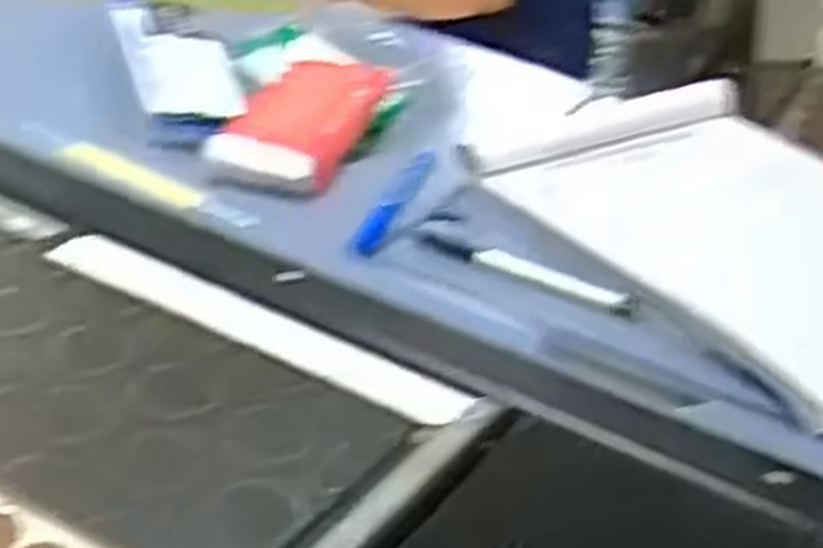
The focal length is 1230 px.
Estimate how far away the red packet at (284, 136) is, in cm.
79.6
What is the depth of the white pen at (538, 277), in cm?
68.5
